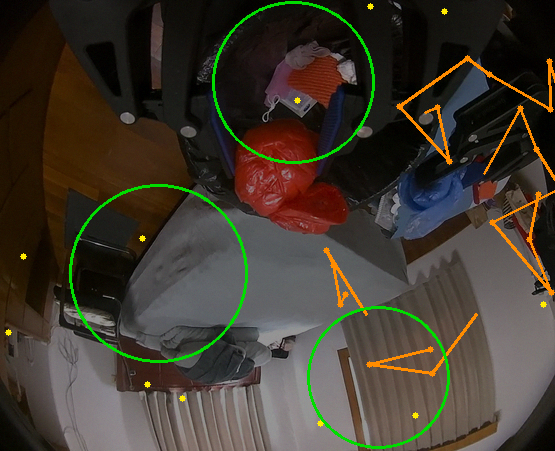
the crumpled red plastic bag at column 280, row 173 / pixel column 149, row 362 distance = 221.2 centimetres
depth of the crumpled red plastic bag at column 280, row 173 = 10.7 centimetres
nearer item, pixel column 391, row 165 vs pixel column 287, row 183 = pixel column 287, row 183
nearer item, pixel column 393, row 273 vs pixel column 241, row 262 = pixel column 241, row 262
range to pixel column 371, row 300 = 138.2 centimetres
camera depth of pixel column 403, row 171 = 29.3 centimetres
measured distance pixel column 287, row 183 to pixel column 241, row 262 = 45.7 centimetres
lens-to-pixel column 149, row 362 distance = 140.9 centimetres
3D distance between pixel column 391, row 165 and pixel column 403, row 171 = 2.3 centimetres
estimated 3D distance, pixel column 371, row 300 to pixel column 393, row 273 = 32.9 centimetres
